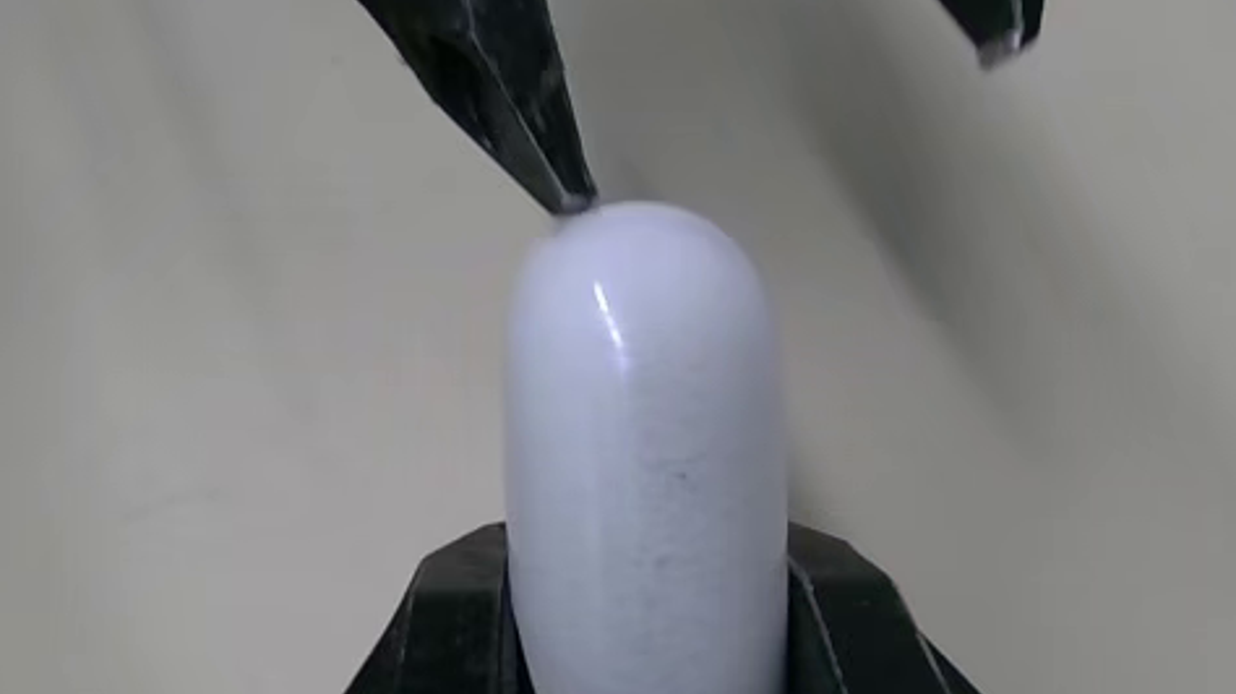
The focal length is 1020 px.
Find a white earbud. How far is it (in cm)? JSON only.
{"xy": [647, 483], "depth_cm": 6.7}
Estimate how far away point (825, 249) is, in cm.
19.5
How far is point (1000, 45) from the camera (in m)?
0.10
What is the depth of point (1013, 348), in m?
0.19
